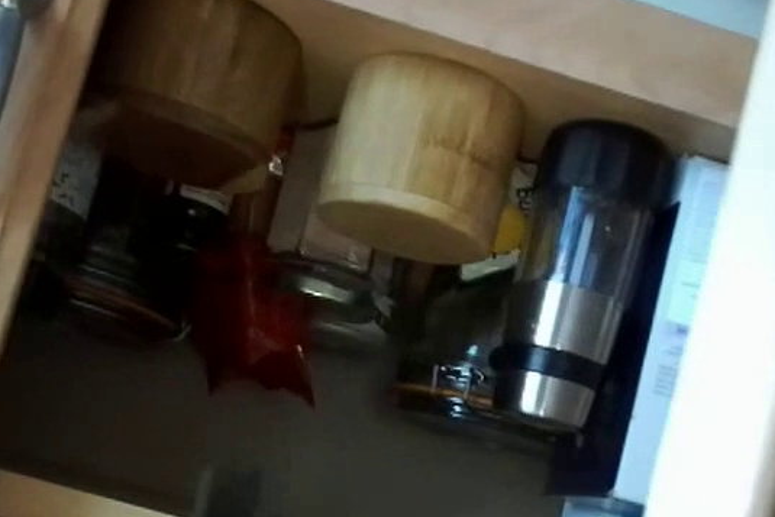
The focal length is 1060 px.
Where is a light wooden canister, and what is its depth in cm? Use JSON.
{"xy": [426, 139], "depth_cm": 47.3}
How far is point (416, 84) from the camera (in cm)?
47.5
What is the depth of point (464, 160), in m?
0.48
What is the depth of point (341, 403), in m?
0.71
